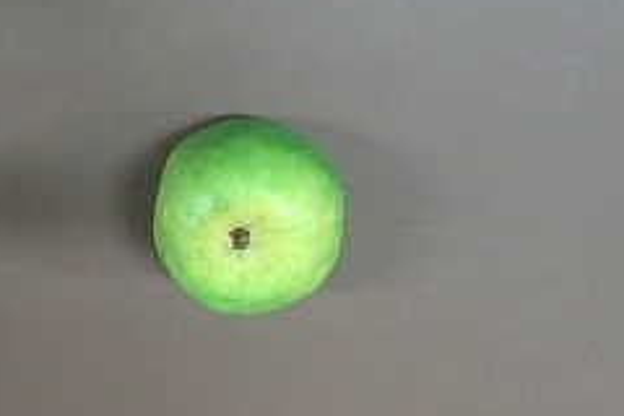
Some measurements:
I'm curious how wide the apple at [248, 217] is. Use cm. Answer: 7.5
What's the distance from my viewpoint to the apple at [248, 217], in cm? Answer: 38.2
